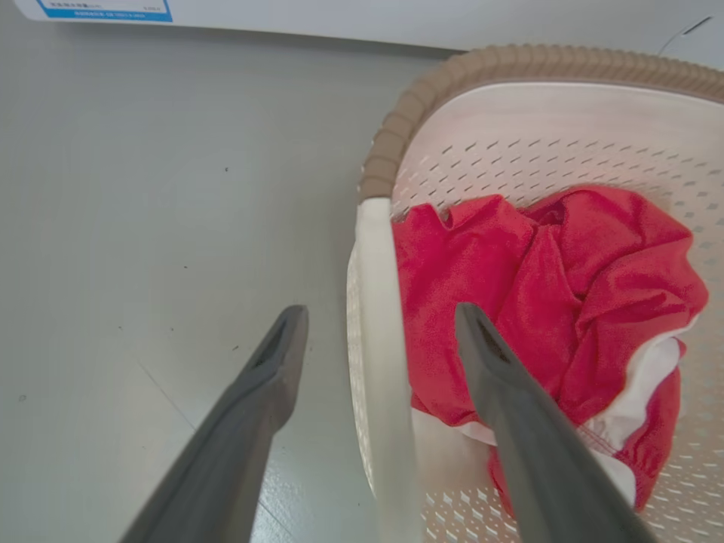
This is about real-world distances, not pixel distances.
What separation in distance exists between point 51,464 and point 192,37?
283 mm

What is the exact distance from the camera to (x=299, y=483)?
0.232 m

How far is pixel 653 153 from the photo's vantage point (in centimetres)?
19.8

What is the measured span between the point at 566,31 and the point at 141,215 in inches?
12.46

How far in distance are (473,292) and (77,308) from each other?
0.797 ft

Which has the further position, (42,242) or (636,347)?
(42,242)

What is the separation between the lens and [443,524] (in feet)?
0.665

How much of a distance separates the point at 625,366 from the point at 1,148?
0.384 m

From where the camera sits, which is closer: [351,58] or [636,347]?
[636,347]

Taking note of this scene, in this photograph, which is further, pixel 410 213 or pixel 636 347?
pixel 410 213

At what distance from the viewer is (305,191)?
0.849ft

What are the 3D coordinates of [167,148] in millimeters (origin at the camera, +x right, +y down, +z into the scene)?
(-129, -82, 247)

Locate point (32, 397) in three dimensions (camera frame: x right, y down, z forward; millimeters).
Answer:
(-191, 73, 219)

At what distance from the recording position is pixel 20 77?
9.28 inches

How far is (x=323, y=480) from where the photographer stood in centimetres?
23.5

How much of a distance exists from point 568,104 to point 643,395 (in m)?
0.147

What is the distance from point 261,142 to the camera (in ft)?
0.846

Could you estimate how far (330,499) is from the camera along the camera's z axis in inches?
9.20

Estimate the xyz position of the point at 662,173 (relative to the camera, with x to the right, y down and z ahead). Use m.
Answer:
(0.190, -0.062, 0.216)

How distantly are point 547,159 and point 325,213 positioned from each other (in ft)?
0.478

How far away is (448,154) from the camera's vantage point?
18.4 cm
